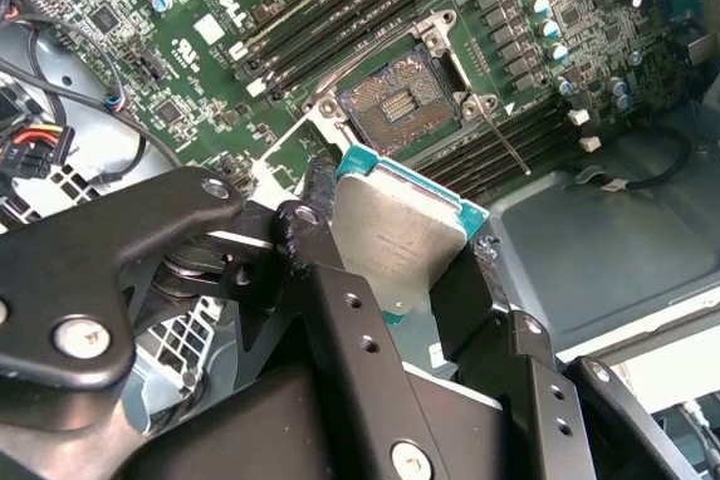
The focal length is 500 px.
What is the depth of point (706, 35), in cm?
25.7
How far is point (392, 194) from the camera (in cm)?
13.6
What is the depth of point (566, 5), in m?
0.27
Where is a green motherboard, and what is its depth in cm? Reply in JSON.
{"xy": [226, 43], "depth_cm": 28.2}
